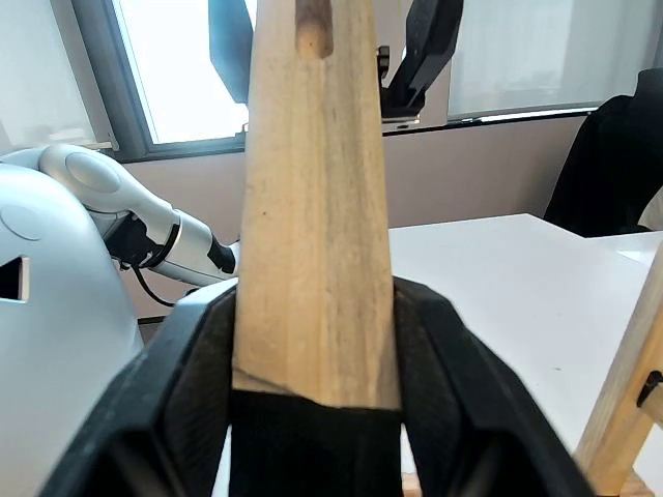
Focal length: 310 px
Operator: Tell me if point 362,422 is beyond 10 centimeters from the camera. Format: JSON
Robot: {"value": false}
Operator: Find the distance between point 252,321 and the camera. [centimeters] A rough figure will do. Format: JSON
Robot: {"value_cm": 8}
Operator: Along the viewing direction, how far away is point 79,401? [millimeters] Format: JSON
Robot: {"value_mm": 185}
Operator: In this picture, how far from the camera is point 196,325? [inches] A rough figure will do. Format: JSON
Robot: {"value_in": 3}
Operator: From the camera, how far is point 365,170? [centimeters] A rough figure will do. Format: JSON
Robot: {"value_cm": 9}
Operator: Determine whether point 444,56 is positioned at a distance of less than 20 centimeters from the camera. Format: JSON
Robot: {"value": true}
